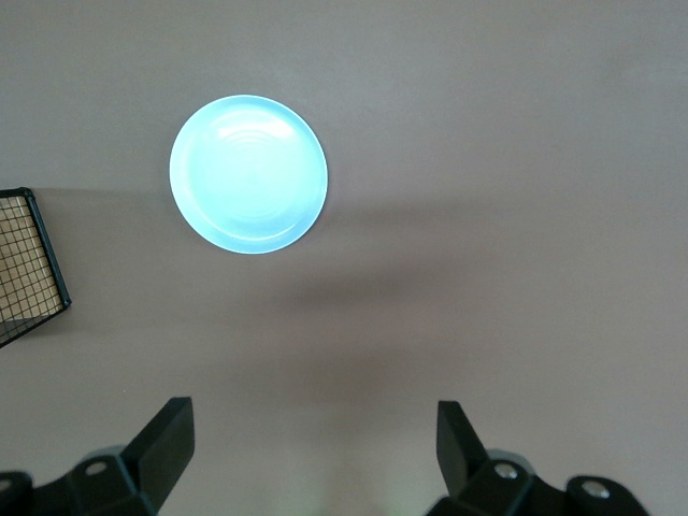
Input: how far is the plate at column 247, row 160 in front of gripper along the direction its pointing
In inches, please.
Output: approx. 14.1 inches
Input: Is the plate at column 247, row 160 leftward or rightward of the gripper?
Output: left
